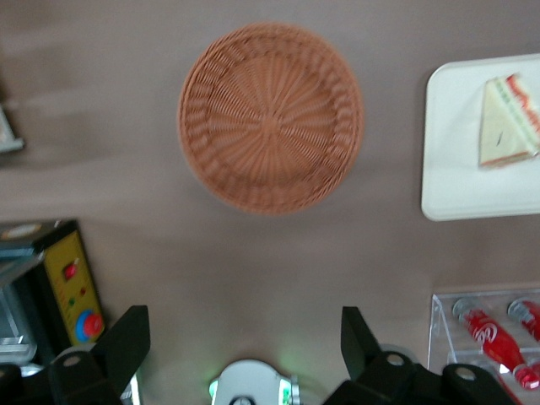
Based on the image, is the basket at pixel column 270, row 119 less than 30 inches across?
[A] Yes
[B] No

A

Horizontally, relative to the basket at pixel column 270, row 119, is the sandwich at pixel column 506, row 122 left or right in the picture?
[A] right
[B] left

A

